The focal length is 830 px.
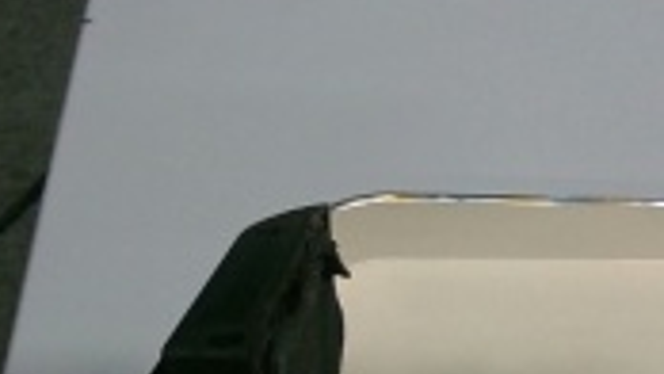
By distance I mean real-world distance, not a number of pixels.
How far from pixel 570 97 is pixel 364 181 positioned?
8.0 cm

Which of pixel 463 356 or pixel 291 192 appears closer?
pixel 463 356

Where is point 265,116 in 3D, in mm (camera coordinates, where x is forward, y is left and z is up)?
(252, 19, 20)

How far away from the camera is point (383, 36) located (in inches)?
11.04

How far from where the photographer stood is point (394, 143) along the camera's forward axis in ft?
0.82

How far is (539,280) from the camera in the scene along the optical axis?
22.0cm

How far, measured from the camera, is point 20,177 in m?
1.01

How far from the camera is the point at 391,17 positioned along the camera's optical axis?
0.29 meters

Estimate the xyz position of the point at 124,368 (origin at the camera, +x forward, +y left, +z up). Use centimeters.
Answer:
(19.6, 4.7, -4.2)

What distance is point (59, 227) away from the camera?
0.22 meters

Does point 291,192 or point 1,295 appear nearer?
point 291,192

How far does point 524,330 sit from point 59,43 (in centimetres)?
105.0

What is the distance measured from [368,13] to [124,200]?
109mm

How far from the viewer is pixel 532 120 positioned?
26.0 cm

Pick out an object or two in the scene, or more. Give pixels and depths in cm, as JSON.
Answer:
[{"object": "metal tray", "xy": [532, 364], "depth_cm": 20.2}]

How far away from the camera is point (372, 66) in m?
0.27

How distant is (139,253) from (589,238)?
11.9 cm
